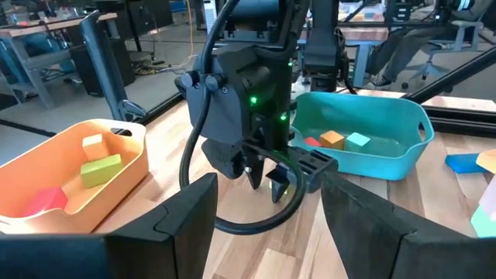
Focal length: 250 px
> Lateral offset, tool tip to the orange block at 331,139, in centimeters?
12.8 right
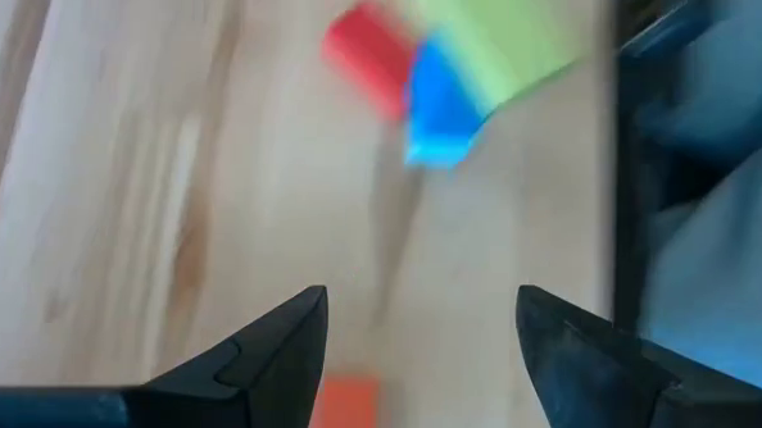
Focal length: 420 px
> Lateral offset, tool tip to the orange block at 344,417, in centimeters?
3.1 left
